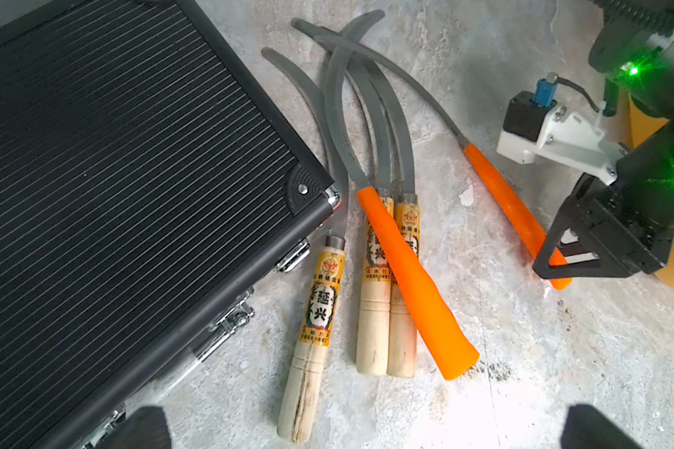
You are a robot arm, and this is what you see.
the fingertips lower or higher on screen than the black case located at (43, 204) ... lower
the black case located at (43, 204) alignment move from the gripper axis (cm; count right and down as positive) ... (-17.9, +2.1)
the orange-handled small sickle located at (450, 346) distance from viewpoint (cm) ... 29.3
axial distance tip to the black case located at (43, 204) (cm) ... 13.7
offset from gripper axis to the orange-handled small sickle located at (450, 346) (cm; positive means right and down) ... (+6.2, +13.9)
